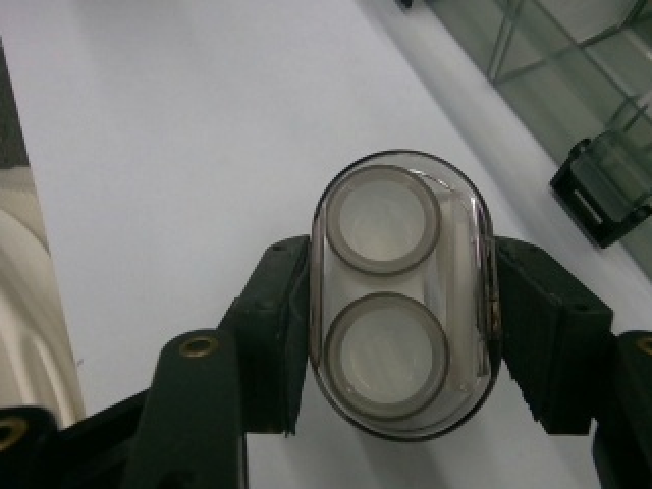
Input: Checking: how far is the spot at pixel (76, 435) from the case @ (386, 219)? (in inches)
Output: approximately 2.3 in
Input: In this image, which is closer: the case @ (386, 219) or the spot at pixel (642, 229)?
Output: the case @ (386, 219)
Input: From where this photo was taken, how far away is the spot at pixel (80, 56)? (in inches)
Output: approximately 7.1 in
